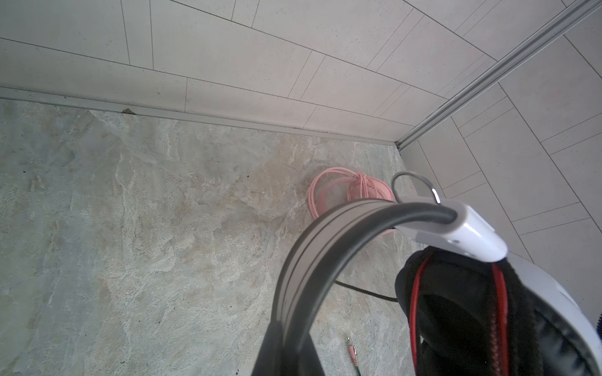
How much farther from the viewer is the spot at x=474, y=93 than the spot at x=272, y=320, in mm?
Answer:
Around 672 mm deeper.
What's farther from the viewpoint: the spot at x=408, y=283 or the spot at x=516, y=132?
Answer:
The farther one is the spot at x=516, y=132.
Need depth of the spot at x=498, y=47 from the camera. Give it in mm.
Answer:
It's roughly 649 mm from the lens.
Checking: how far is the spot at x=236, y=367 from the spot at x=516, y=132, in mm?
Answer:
My estimate is 886 mm.
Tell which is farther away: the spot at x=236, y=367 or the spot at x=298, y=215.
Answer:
My answer is the spot at x=298, y=215.
